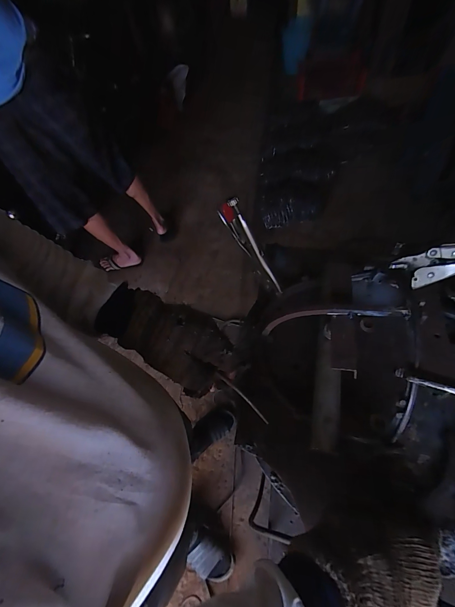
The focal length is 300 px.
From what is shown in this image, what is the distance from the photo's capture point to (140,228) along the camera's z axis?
1.753 meters

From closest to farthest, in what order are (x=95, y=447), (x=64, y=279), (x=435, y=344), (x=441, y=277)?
1. (x=95, y=447)
2. (x=64, y=279)
3. (x=441, y=277)
4. (x=435, y=344)

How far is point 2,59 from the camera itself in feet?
2.639

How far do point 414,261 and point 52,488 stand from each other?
1.438 feet

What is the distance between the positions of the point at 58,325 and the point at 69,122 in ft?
3.561

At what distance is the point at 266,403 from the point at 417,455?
0.191m

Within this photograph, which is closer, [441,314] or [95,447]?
[95,447]

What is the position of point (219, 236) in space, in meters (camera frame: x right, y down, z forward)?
(-0.050, -0.392, 1.741)

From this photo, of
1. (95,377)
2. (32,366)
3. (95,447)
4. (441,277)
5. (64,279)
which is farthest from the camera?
(441,277)

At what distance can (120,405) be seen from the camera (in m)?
0.255

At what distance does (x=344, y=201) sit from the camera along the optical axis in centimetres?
173.5

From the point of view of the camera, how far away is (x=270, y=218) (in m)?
1.779

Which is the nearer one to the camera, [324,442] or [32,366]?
[32,366]

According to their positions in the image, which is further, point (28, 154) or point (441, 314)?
point (28, 154)

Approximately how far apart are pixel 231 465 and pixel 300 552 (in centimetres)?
96.7

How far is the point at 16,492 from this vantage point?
0.182m

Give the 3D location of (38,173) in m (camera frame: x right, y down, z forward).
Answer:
(-0.663, -0.456, 1.031)

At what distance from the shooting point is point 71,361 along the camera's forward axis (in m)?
0.227

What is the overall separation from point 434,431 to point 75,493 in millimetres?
407

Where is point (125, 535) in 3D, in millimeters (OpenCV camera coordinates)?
(-76, 172, 227)

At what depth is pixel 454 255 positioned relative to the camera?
1.243ft

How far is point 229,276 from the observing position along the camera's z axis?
5.599 ft

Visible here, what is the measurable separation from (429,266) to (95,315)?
0.419 m
